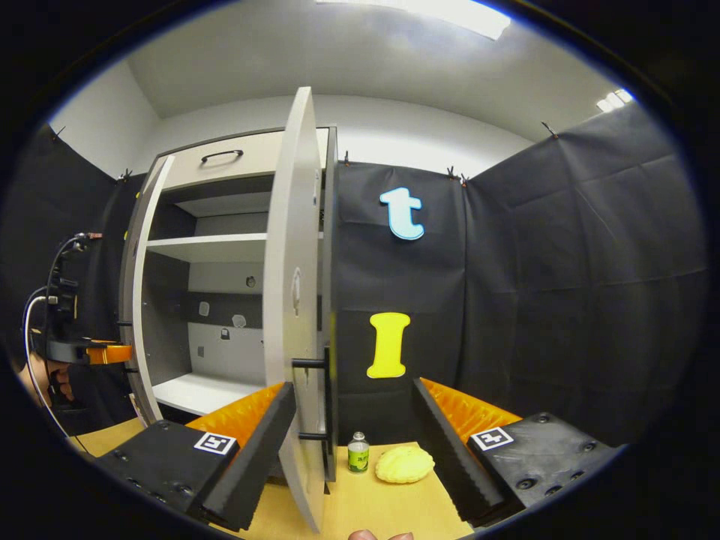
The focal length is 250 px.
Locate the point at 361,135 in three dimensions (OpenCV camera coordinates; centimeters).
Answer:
(0.9, -42.0, 56.7)

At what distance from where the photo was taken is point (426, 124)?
0.66 m

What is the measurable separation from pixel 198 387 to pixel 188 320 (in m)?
0.11

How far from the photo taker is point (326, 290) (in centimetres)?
17.8

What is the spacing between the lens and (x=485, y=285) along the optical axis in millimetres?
400

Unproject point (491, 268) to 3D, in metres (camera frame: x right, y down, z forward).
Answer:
(0.242, -0.004, 0.396)

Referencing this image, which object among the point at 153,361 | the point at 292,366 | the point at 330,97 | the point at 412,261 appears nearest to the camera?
the point at 292,366

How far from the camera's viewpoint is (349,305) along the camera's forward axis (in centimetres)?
40.2

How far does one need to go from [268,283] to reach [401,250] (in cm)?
39.1

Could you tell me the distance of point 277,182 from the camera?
0.08m

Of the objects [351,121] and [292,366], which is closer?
[292,366]

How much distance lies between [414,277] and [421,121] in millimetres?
641

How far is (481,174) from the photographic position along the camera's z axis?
1.511ft

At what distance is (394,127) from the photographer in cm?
61.4

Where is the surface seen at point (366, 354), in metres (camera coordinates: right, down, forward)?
(0.012, 0.164, 0.390)

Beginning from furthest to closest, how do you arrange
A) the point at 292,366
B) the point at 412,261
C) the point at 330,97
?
the point at 330,97, the point at 412,261, the point at 292,366

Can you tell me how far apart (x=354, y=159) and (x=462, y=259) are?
35.4cm

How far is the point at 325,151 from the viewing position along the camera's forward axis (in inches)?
8.09

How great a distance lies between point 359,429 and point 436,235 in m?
0.46

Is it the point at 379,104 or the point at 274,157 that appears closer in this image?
the point at 274,157

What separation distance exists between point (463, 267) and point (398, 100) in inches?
30.56

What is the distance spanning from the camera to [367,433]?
1.174 ft

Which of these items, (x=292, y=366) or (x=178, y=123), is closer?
(x=292, y=366)
